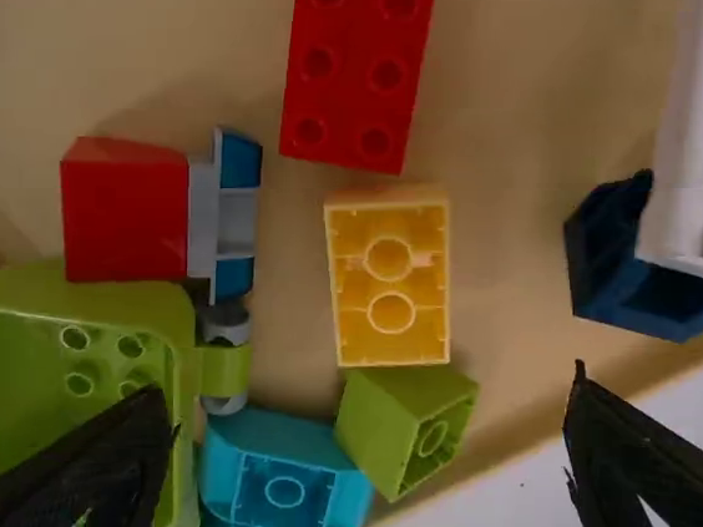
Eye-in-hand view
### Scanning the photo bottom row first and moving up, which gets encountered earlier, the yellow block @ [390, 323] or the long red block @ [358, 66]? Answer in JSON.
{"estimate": "the yellow block"}

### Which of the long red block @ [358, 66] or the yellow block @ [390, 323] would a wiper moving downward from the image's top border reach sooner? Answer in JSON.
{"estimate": "the long red block"}

